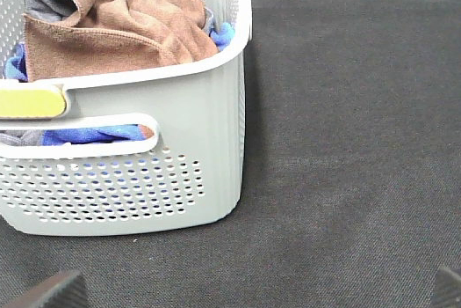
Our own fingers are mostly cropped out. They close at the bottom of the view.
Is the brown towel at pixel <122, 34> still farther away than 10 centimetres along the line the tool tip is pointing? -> yes
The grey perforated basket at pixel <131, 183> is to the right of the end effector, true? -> no
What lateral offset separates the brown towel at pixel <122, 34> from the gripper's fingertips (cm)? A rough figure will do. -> 13 centimetres left
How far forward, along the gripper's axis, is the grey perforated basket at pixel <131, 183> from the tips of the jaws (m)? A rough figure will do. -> 0.23 metres
